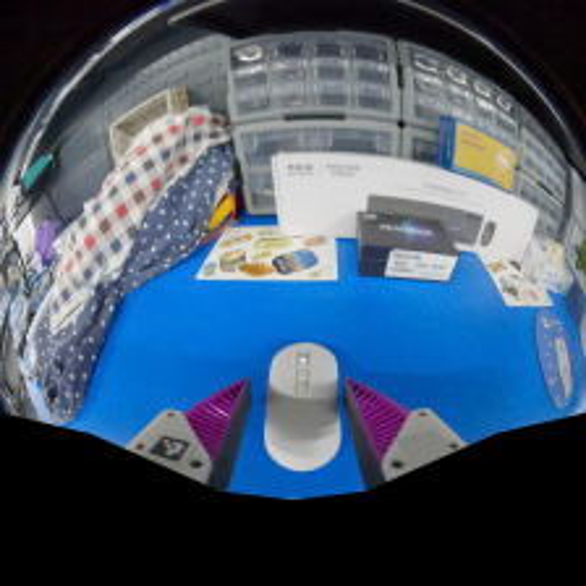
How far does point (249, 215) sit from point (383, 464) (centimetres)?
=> About 46.5 centimetres
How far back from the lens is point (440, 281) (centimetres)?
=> About 28.1 centimetres
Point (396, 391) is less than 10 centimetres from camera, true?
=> No
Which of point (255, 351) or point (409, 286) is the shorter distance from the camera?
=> Point (255, 351)
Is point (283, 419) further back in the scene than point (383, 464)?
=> Yes
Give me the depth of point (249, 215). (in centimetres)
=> About 45.1 centimetres
